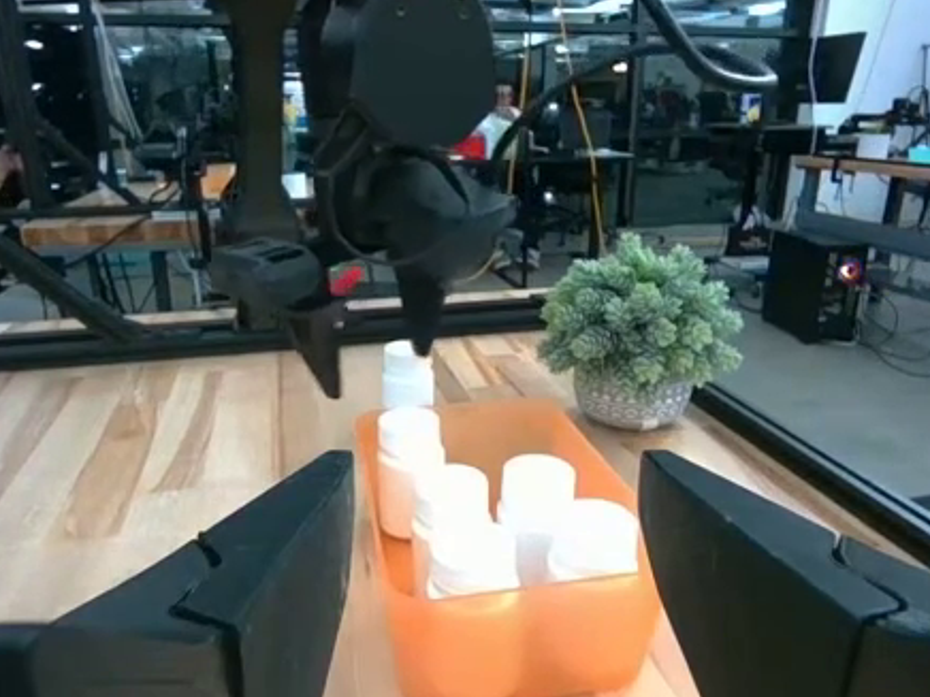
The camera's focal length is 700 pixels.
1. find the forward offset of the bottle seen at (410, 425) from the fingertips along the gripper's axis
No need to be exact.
27cm.
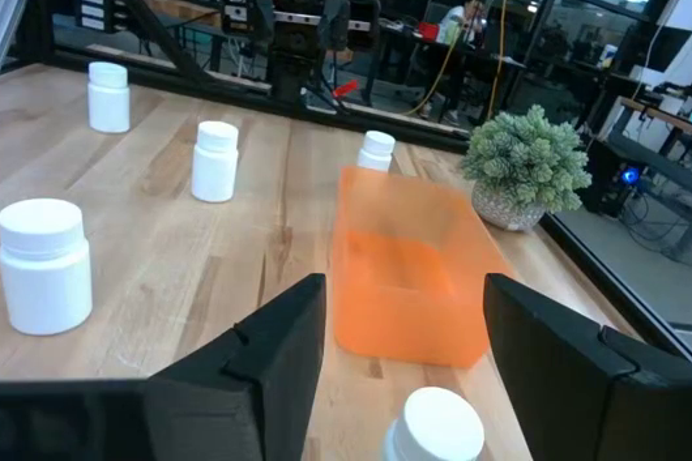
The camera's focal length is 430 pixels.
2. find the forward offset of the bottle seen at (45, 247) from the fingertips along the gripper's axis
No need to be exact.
11cm.
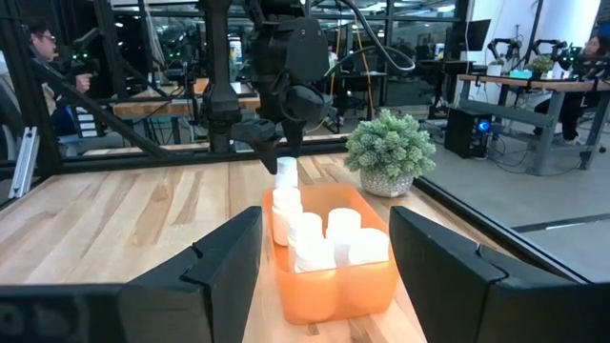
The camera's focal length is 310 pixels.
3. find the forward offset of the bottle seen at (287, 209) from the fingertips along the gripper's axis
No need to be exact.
26cm.
